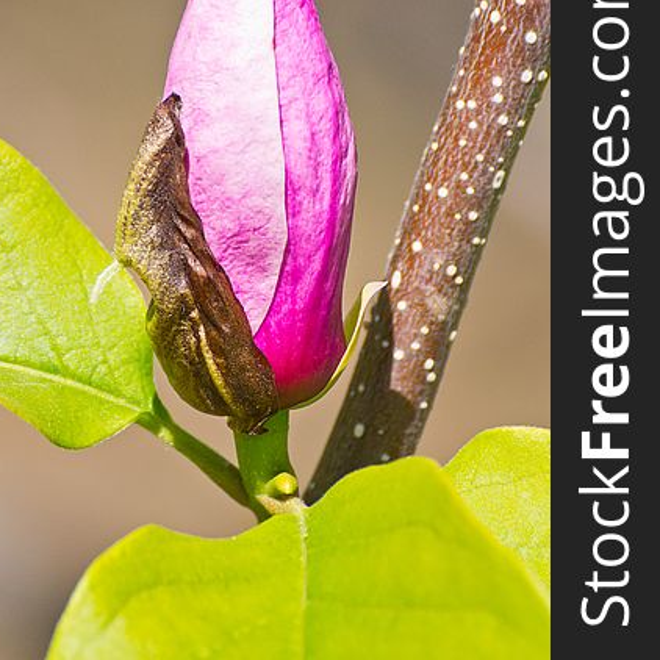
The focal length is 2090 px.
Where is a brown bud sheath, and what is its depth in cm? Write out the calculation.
Pixel: (188, 286)
Endpoints: (144, 133), (238, 430)
Size in the image = √((238 − 144)² + (430 − 133)²) = 312 px
Physical size ≈ 3.4 cm
Depth = focal length × physical size / size in the image = 2090 × 3.4 / 312 = 22.8 cm
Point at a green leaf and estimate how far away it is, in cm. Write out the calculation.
Pixel: (316, 585)
Endpoints: (68, 609), (527, 571)
Size in the image = √((527 − 68)² + (609 − 571)²) = 461 px
Physical size ≈ 4.5 cm
Depth = focal length × physical size / size in the image = 2090 × 4.5 / 461 = 20.4 cm
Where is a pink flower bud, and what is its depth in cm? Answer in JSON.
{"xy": [268, 130], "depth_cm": 22.2}
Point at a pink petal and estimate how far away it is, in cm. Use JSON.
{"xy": [307, 180], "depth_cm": 22.6}
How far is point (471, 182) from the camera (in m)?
0.25
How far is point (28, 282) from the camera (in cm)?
24.3
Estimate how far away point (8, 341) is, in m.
0.24
